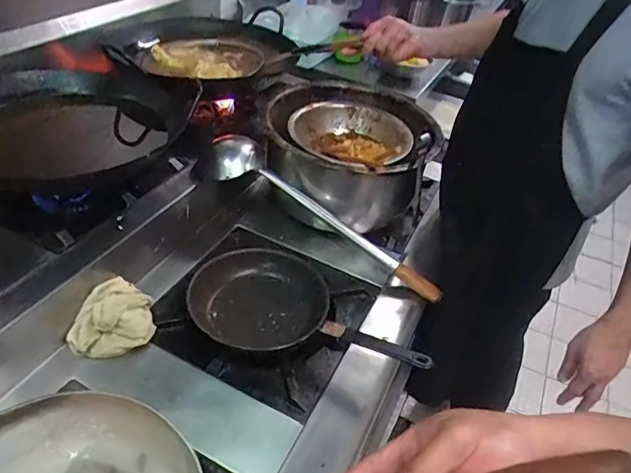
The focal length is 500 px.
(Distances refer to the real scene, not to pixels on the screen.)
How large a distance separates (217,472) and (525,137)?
0.756 meters

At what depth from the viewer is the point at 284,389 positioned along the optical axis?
0.707 metres

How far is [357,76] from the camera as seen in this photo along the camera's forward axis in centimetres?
149.4

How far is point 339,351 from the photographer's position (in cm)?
77.7

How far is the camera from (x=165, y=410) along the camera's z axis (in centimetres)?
64.8

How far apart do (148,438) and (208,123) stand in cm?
65.7

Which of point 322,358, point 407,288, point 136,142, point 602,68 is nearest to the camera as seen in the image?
point 602,68

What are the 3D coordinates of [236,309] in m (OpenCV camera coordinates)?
(-0.125, 0.117, 0.798)

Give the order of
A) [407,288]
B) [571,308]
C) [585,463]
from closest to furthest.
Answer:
[585,463] < [407,288] < [571,308]

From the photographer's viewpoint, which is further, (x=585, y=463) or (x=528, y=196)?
(x=528, y=196)

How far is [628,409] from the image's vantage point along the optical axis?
5.660 ft

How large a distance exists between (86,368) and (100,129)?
1.678ft

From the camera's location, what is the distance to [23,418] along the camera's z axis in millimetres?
551

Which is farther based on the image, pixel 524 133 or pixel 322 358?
pixel 524 133

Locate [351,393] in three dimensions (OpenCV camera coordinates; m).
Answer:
(0.053, 0.231, 0.734)

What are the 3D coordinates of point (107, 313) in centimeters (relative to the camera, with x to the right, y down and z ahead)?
(-29.4, 10.9, 70.6)

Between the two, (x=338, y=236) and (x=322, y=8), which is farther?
(x=322, y=8)

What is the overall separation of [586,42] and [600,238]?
204.6 cm

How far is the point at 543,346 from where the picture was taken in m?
1.914

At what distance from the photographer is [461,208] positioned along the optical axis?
999 mm

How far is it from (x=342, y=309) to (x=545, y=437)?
0.493 m

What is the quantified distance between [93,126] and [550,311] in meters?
1.695

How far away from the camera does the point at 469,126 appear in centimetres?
79.5
